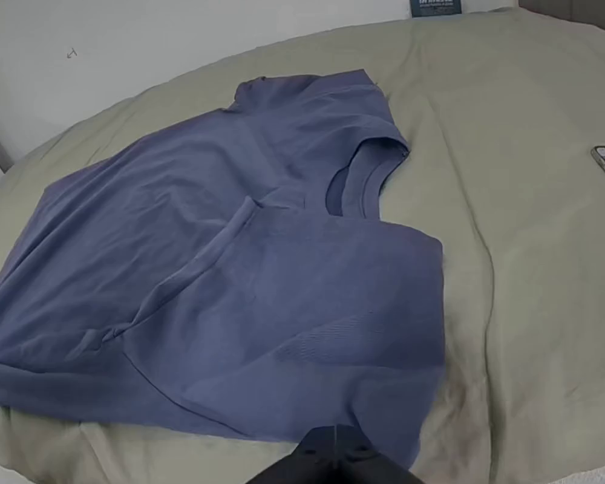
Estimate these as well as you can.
### How far from the camera would you say the surface at [406, 215] is?
27 centimetres

### How far from the camera would you say the surface at [499, 386] is?
16 centimetres

### How far from the camera would you say the surface at [160, 470] is?
17 centimetres

### How far from the camera would you say the surface at [90, 190] is?
48 centimetres

### How far from the camera would you say the surface at [447, 274] is?
22 centimetres

### How far from the camera would you say the surface at [114, 433] is?
20 centimetres

### What's the depth to the surface at [107, 189]?
45 centimetres

